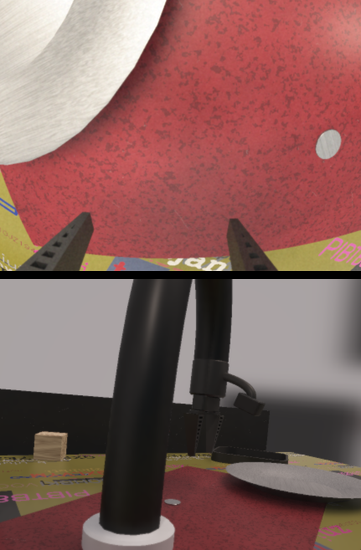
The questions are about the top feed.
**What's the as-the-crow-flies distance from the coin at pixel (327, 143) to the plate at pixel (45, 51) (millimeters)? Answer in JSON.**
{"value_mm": 200}

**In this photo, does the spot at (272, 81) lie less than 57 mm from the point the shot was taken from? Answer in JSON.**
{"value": false}

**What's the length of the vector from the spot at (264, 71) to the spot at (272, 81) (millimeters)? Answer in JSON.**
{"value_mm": 9}

